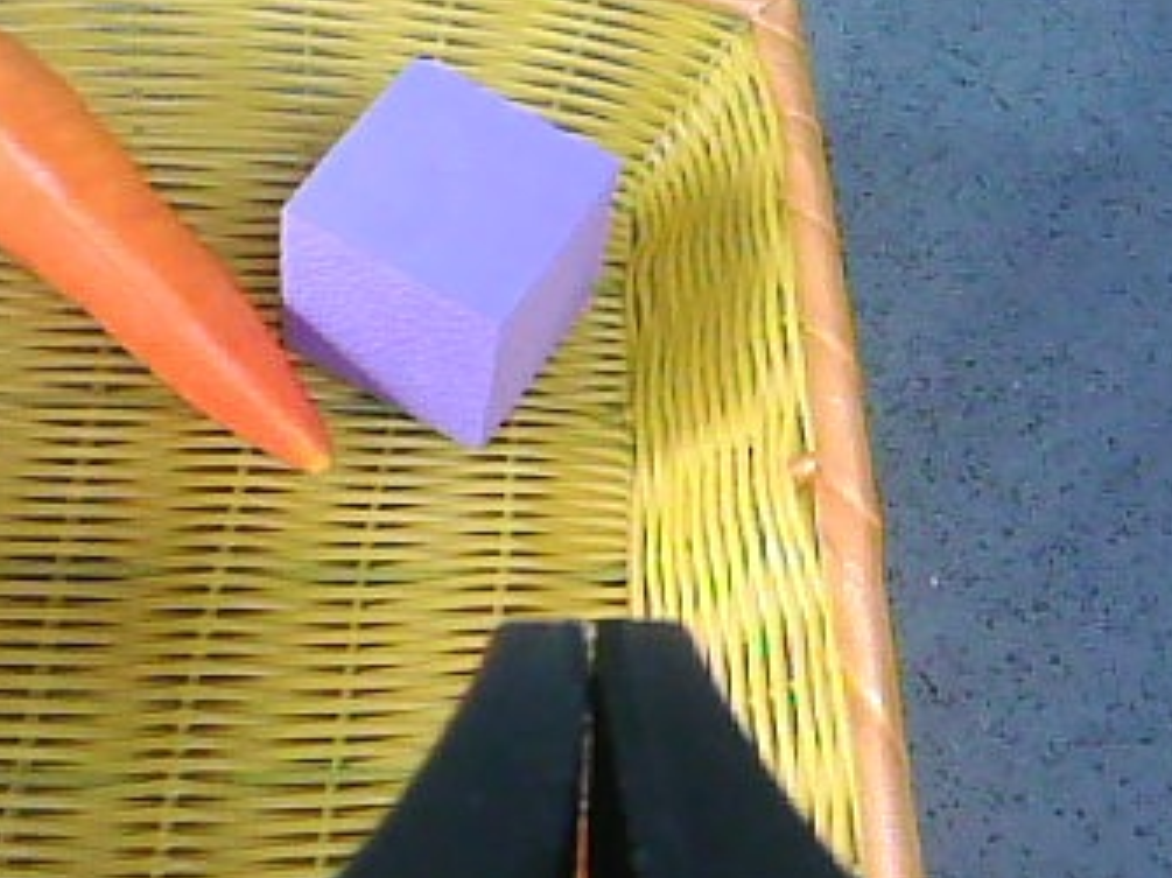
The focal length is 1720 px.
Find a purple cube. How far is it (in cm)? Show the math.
Position in the image: (446, 229)
Edge pixels: (366, 386), (517, 106)
Size in pixels = √((517 − 366)² + (386 − 106)²) = 318 px
True size ≈ 7.9 cm
Depth = focal length × true size / size in pixels = 1720 × 7.9 / 318 = 42.7 cm
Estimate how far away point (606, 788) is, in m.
0.091
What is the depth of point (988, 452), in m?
0.476
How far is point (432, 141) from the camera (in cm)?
41.2
